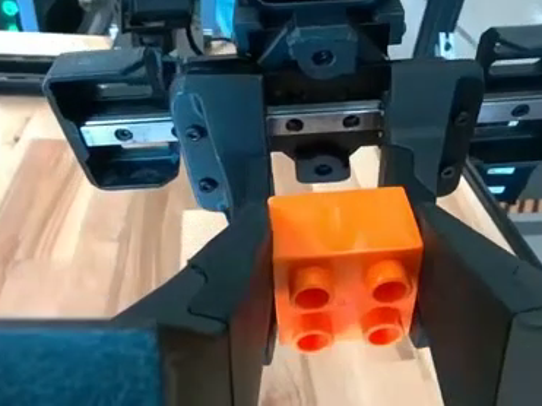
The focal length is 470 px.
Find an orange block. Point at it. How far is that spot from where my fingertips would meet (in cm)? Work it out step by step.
Where the fingertips would meet: pixel (344, 230), depth ≈ 11.0 cm
Orange block: pixel (346, 232), depth ≈ 9.6 cm
Forward = object depth - fingertip depth = 9.6 - 11.0 = -1.4 cm
Right of the fingertips ≈ -0.1 cm
Down from the fingertips ≈ -0.2 cm
Distance = √(forward² + right² + down²) = √((-1.4)² + (-0.1)² + (-0.2)²) = 1.4 cm
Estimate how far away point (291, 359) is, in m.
0.344
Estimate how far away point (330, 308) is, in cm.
10.1
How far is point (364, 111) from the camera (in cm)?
16.0
